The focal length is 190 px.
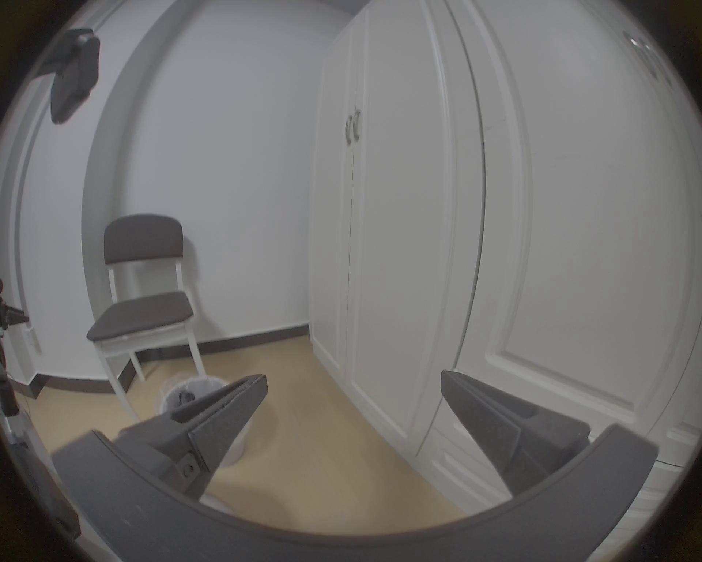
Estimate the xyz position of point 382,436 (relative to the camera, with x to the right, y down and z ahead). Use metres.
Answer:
(0.115, 0.557, 0.567)

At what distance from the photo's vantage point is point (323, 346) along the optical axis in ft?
2.956

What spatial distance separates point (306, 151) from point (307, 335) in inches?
47.39

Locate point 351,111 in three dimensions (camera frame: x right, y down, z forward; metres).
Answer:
(0.003, -0.588, 0.515)

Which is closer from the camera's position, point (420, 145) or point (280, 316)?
point (420, 145)

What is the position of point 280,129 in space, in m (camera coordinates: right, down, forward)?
(-0.408, -0.889, 0.877)

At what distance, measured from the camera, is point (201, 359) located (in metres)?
0.870

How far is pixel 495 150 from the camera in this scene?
214mm

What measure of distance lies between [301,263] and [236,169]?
26.15 inches

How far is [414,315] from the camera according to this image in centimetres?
40.7

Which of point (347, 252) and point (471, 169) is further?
point (347, 252)

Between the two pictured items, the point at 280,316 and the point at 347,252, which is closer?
the point at 347,252

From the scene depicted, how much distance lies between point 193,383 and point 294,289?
0.782 meters

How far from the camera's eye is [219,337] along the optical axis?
96.4cm

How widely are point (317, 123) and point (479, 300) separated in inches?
39.21

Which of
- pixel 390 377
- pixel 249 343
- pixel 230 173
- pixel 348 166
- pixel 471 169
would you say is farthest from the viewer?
pixel 249 343

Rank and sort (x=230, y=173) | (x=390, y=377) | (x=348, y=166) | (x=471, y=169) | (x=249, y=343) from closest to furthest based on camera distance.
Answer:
(x=471, y=169) → (x=390, y=377) → (x=348, y=166) → (x=230, y=173) → (x=249, y=343)

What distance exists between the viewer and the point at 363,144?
492mm

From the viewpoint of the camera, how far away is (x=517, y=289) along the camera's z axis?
0.225 metres

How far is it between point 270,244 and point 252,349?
648mm

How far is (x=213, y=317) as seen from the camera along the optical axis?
0.926 metres

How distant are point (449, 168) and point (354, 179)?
32.5cm

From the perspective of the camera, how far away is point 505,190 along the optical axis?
0.219 metres
